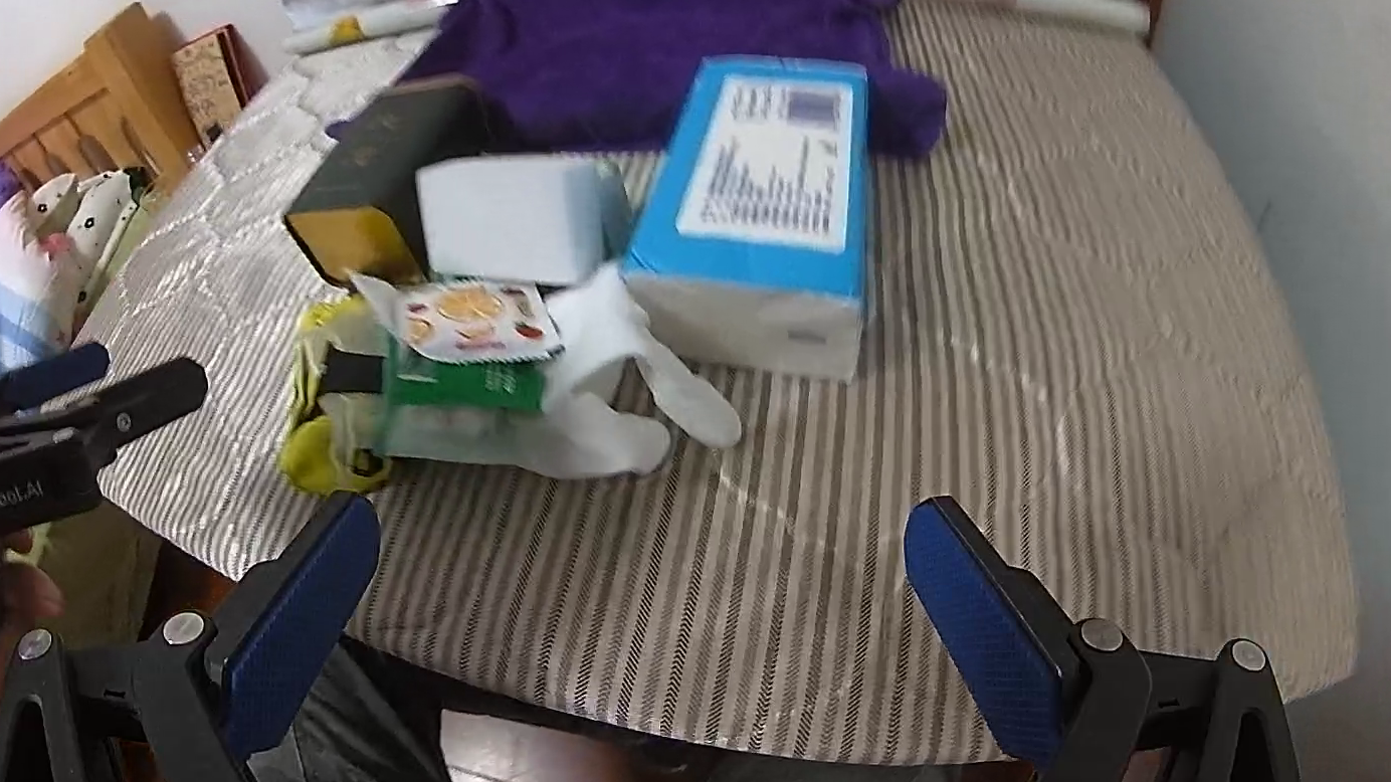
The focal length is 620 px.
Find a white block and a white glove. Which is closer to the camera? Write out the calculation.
White block: pixel (511, 230), depth ~ 26.0 cm
White glove: pixel (698, 409), depth ~ 22.6 cm
Comparison: 22.6 < 26.0
Answer: white glove
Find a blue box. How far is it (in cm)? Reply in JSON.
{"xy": [762, 200], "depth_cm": 23.5}
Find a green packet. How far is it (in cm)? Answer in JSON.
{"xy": [470, 386], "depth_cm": 22.1}
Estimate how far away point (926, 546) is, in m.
0.100
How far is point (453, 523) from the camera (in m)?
0.240
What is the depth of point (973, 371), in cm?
24.2
